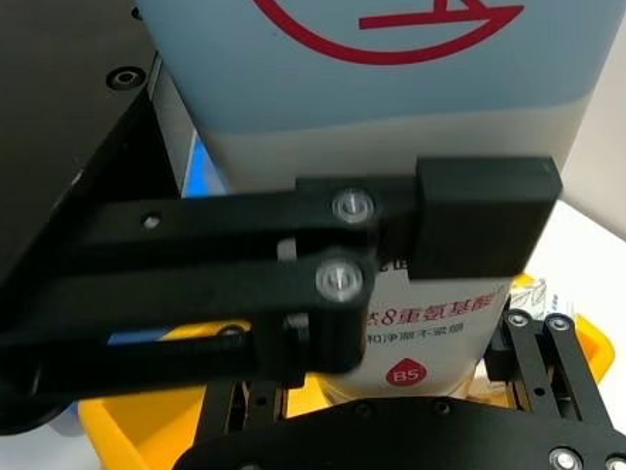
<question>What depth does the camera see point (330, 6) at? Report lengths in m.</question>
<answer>0.065</answer>
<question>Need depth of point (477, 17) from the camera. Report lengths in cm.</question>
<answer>6.7</answer>
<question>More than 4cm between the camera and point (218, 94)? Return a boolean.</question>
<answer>true</answer>
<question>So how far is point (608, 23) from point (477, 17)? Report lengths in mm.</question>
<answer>19</answer>
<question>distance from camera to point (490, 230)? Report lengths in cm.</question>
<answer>8.5</answer>
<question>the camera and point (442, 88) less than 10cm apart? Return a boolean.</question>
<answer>true</answer>
